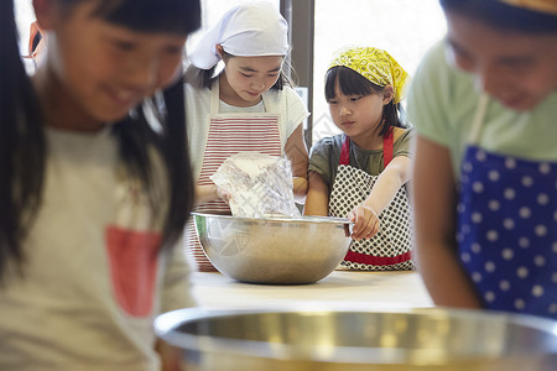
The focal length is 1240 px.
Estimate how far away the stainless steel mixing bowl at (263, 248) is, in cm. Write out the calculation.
Edge pixels: (198, 240), (350, 245)
Real size ≈ 27.0 cm
Apparent size = √((350 − 198)² + (245 − 240)²) = 152 px
Distance = focal length × real size ÷ apparent size = 1240 × 27.0 ÷ 152 = 220.3 cm
